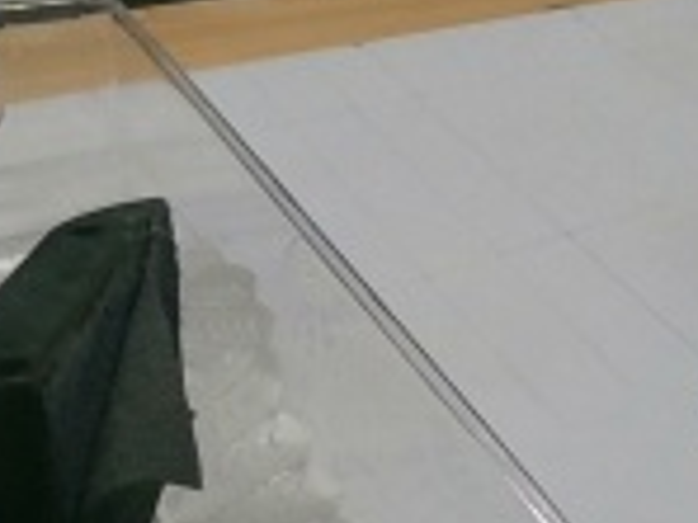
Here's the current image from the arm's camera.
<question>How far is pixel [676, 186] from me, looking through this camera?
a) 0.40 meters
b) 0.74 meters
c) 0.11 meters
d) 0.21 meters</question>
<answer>a) 0.40 meters</answer>
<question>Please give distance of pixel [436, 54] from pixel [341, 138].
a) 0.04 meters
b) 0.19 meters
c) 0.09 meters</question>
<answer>c) 0.09 meters</answer>
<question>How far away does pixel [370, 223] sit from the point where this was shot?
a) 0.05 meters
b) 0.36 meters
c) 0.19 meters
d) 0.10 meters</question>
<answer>b) 0.36 meters</answer>
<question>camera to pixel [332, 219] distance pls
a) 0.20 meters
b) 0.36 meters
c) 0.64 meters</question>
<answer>b) 0.36 meters</answer>
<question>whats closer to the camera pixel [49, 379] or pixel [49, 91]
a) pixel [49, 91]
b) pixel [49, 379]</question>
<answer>b) pixel [49, 379]</answer>
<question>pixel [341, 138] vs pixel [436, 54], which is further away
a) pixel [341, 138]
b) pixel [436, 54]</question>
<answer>b) pixel [436, 54]</answer>
